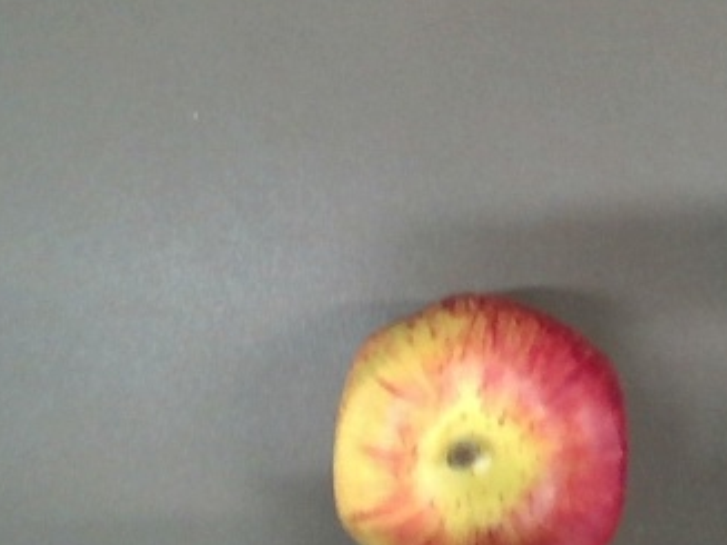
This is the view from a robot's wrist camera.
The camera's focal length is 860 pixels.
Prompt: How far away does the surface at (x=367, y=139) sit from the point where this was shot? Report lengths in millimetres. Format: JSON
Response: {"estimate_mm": 247}

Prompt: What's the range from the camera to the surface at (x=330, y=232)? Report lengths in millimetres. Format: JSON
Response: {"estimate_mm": 249}

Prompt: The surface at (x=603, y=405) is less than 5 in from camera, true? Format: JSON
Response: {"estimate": false}

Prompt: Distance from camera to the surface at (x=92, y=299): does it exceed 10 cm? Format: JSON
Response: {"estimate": true}

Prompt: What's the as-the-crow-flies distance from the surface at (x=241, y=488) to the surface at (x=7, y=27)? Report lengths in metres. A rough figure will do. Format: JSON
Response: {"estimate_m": 0.15}

